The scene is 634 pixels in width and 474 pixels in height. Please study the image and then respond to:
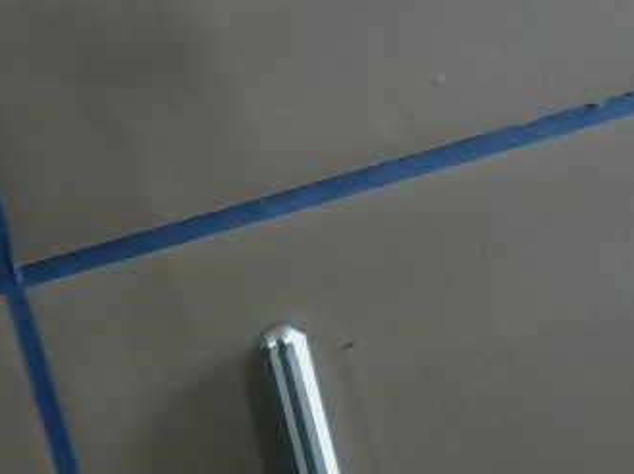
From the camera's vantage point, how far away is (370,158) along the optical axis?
1.273 ft

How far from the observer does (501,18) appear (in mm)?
386

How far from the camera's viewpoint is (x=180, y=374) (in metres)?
0.392

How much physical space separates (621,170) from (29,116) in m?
0.259

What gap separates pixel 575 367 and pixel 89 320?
0.693 feet

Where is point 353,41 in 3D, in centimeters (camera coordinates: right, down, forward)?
(1.6, -8.5, 39.1)

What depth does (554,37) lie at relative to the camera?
384 mm

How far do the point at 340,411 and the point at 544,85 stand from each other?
0.542 ft

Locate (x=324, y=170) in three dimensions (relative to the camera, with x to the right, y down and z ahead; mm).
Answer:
(3, -29, 390)

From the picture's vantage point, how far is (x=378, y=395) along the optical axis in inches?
15.12

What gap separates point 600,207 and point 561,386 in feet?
0.256

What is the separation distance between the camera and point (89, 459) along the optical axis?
395mm

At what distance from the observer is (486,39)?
1.266 ft

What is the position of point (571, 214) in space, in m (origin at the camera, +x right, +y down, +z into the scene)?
(0.109, -0.009, 0.381)

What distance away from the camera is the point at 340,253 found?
38.8 centimetres

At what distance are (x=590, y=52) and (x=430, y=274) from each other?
117 millimetres

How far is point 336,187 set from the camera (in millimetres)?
389

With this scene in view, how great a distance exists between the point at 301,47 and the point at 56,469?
214 millimetres
